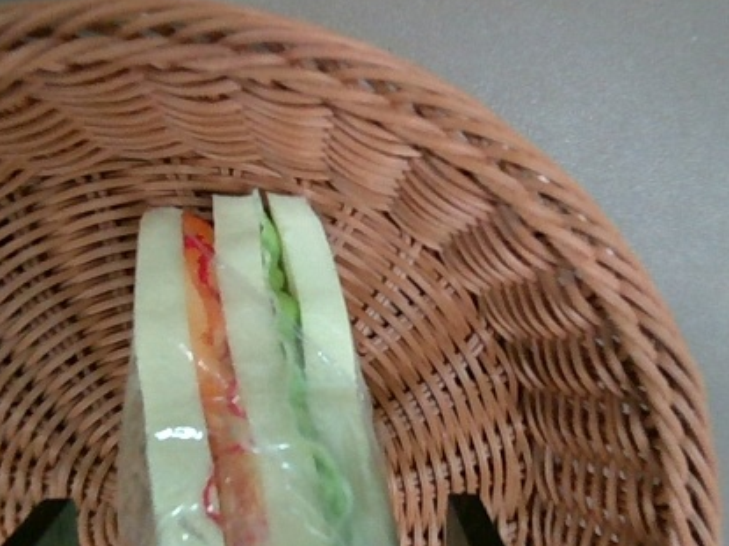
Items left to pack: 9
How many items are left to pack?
9 items
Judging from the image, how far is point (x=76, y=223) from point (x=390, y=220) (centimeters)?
9.1
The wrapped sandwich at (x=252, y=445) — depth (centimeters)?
14.0
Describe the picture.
A sandwich in clear plastic wrap sits in a round brown wicker basket on a grey surface.
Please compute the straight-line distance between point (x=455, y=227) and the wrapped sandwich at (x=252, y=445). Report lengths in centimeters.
8.1
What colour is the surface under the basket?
The surface is grey.
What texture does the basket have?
Woven
